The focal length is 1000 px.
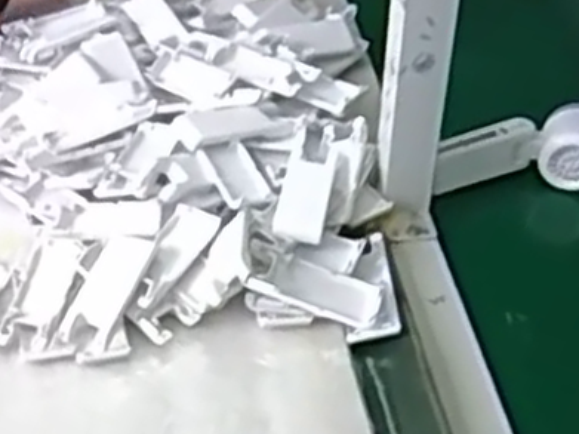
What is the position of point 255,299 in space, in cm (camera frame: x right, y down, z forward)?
(-2.5, 6.1, 73.5)

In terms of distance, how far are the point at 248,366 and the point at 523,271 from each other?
28.7 centimetres

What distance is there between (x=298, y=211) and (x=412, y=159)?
98mm

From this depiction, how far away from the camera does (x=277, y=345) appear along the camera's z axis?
28.77 inches

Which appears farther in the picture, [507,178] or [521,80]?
[521,80]

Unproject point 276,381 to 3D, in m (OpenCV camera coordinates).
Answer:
(-0.009, 0.116, 0.704)

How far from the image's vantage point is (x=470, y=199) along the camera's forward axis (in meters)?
0.898

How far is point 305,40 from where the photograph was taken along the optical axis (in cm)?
99.4

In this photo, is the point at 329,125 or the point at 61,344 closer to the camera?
the point at 61,344

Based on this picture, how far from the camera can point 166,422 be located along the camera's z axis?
26.48 inches

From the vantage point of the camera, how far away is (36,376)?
0.695 m

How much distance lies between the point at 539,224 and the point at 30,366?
0.458 m

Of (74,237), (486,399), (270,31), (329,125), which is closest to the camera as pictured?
(486,399)

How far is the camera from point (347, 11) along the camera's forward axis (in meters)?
1.050

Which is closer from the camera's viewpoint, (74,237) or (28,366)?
(28,366)

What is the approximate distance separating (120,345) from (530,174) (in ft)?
1.304

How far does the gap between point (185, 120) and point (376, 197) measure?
0.170 metres

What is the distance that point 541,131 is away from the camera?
88.6 centimetres

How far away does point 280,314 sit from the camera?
0.735 m

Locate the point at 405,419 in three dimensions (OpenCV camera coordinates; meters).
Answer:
(0.078, 0.137, 0.678)

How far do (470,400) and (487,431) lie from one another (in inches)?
1.13

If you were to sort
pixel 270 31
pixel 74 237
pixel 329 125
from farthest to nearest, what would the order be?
pixel 270 31 > pixel 329 125 > pixel 74 237

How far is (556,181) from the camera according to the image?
0.890 m
